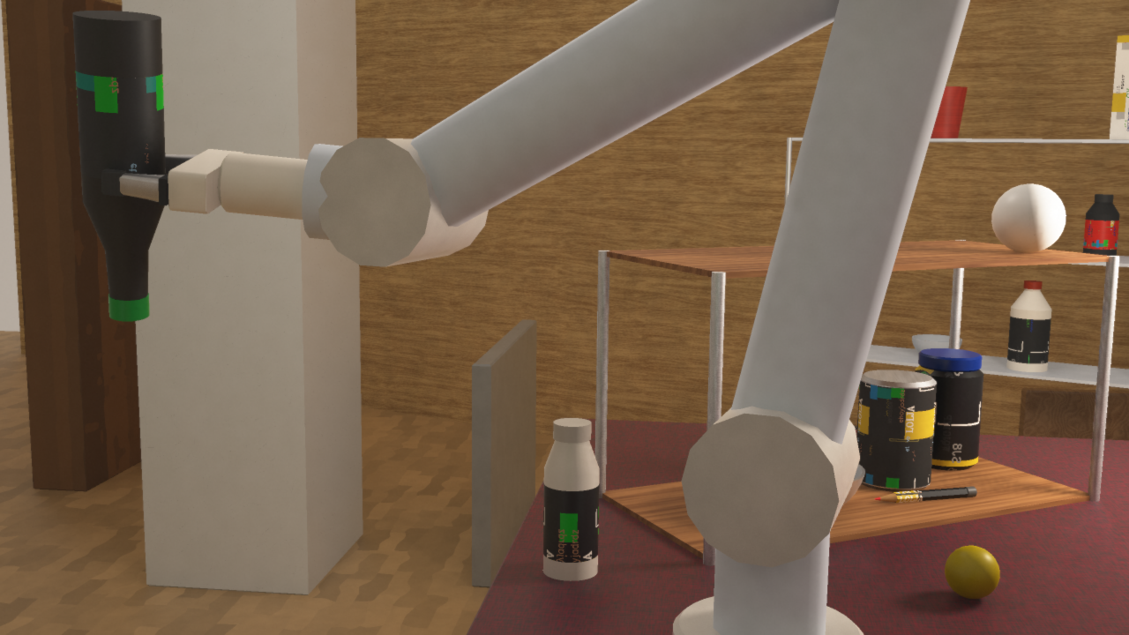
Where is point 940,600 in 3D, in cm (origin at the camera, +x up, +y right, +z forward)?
(-21.5, 28.6, 88.0)

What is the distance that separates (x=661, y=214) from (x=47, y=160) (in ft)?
5.985

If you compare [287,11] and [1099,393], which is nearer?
[1099,393]

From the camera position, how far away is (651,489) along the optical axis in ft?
3.733

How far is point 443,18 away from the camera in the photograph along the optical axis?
4.061 metres

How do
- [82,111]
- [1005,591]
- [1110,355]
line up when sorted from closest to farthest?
[82,111], [1005,591], [1110,355]

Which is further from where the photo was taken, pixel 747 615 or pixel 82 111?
pixel 82 111

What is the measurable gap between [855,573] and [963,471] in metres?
0.342

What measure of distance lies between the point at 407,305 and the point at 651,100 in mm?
3614

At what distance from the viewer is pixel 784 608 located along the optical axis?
704 mm

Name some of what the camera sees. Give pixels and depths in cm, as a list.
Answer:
- jar (954, 406): 120.4 cm
- pencil (930, 495): 110.9 cm

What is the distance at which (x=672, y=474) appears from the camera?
121.3cm

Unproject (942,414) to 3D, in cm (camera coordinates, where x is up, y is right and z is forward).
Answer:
(-10.1, 39.4, 120.8)

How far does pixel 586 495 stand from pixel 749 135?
2792mm

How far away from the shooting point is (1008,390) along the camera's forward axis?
3259 mm

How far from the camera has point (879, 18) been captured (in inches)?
25.06

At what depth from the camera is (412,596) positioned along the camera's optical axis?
101.90 inches

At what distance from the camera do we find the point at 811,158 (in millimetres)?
668
